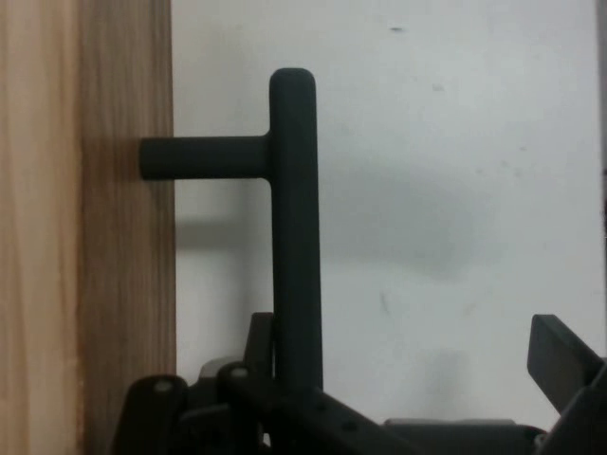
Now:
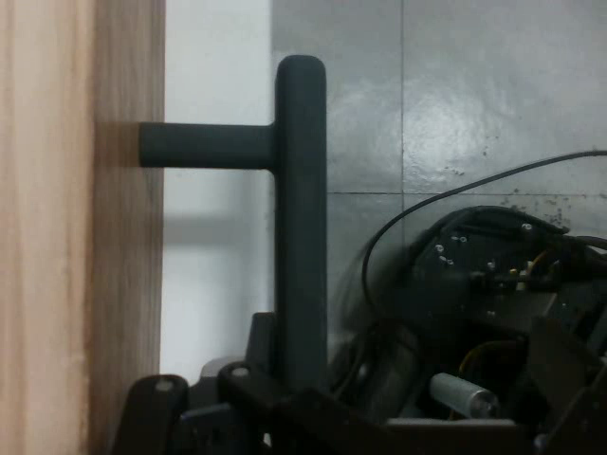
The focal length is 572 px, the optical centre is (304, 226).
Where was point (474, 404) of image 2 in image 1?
out of view
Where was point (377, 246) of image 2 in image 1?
hidden
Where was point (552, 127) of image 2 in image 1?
out of view
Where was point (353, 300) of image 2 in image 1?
hidden
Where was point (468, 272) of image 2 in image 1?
out of view
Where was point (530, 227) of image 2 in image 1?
out of view
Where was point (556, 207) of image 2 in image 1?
out of view
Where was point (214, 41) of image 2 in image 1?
[540, 37]
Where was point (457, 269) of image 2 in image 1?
out of view
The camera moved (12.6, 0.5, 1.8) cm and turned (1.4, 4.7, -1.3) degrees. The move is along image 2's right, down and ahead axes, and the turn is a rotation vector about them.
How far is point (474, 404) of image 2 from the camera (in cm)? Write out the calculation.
Match in image 1: out of view, so can't triangulate
Depth ≈ 58.7 cm
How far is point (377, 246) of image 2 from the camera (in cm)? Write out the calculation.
Match in image 1: hidden, so can't triangulate
Depth ≈ 84.3 cm
